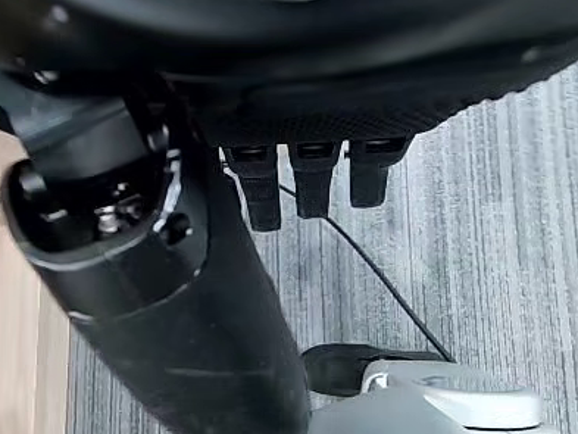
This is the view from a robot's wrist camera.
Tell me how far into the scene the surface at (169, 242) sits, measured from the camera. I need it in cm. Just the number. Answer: 5.7
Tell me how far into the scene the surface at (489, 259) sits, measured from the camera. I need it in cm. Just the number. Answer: 55.6
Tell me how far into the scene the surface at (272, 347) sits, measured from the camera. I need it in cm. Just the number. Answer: 7.7
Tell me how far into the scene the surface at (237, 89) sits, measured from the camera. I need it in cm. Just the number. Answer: 5.3
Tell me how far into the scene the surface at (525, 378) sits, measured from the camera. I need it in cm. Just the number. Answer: 51.9
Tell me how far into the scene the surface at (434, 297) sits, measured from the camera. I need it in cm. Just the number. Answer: 55.4
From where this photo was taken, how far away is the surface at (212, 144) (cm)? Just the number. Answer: 7.3
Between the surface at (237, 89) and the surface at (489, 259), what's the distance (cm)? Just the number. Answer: 56.6
